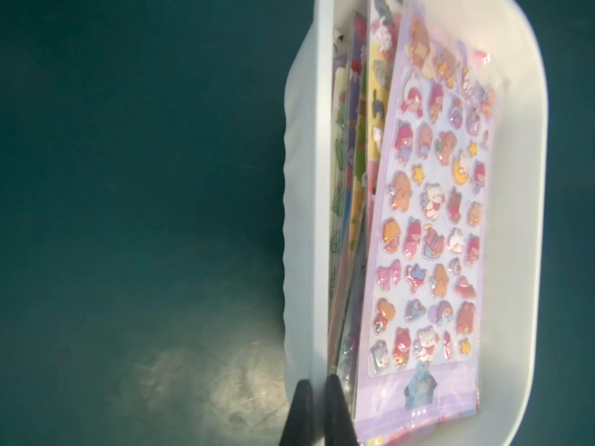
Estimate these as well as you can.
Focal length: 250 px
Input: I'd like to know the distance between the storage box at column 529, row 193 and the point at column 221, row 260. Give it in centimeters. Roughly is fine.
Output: about 20 cm
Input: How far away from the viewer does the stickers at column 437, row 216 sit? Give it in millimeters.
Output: about 124 mm
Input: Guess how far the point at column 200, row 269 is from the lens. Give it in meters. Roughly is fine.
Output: about 0.17 m
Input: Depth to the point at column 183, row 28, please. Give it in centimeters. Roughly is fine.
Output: about 17 cm
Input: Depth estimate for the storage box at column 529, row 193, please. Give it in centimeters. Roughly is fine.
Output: about 15 cm
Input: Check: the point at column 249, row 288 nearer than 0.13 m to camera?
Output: nope
